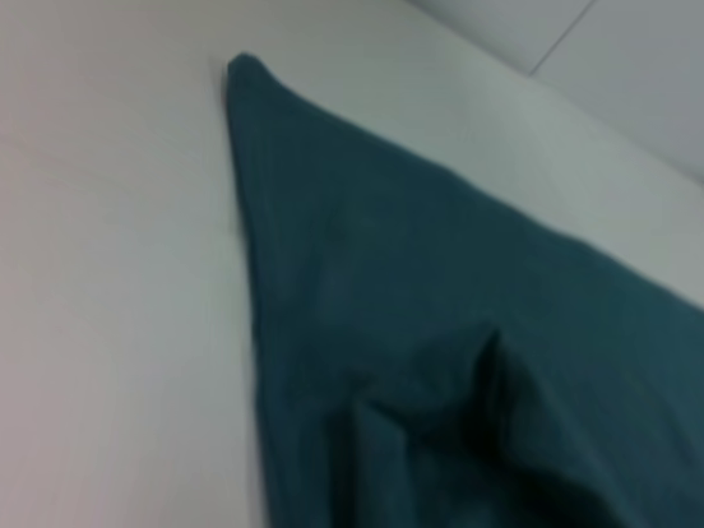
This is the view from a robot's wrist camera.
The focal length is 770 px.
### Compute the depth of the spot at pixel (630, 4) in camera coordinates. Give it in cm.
About 92.5 centimetres.

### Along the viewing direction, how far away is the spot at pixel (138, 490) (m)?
Roughly 0.229 metres.

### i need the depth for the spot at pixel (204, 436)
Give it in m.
Depth: 0.257 metres.

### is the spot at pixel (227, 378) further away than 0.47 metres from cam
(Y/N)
N

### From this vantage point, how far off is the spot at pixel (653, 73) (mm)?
I'd say 992 millimetres.

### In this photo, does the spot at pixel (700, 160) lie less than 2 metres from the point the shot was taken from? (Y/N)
Y

